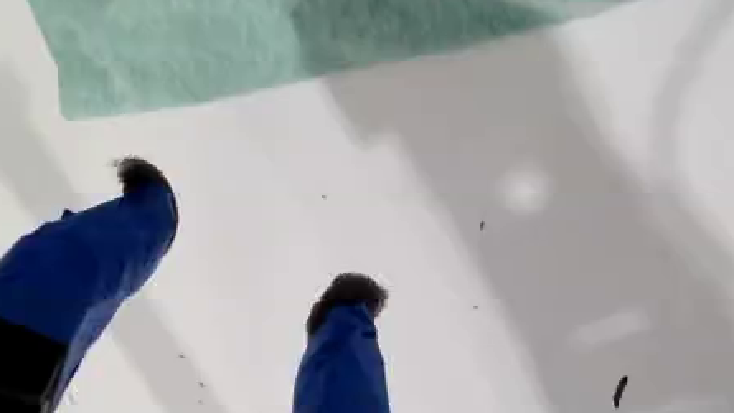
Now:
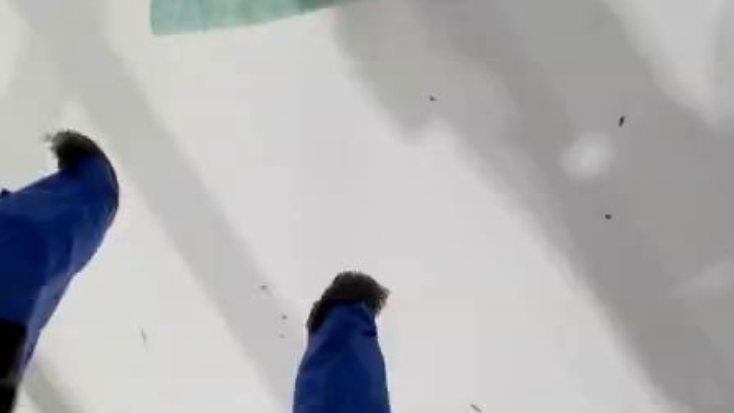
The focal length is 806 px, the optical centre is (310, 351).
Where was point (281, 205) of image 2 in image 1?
[193, 282]
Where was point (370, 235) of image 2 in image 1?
[273, 312]
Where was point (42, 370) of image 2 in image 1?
out of view
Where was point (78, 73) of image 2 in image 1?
[2, 155]
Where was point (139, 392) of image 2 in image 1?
out of view
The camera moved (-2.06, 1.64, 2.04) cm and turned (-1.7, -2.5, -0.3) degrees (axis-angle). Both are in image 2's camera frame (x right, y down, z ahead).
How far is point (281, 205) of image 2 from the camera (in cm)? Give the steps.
Same point in image 1: (193, 282)
Lens distortion: small
Without the rotation = (193, 282) rotated by (1.7, 2.5, 0.3) degrees = (229, 258)
Disparity in y = 258 - 205 = 53 px
Pixels from centre = 258 - 351 = -93 px
Depth = (focal length · move down - pixels from centre · move ahead) / disparity = (806 · 1.64 - (-93) · 2.04) / 53 = (1321.84 - (-189.72)) / 53 = 1511.56 / 53 = 28.5 cm
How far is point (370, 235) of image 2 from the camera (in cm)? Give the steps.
Same point in image 1: (273, 312)
Lens distortion: small
Without the rotation = (273, 312) rotated by (1.7, 2.5, 0.3) degrees = (308, 288)
Disparity in x = 308 - 370 = -62 px
Pixels from centre = 308 - 310 = -2 px
Depth = (focal length · move right - pixels from centre · move ahead) / disparity = (806 · (-2.06) - (-2) · 2.04) / (-62) = (-1660.36 - (-4.08)) / (-62) = -1656.28 / (-62) = 26.7 cm
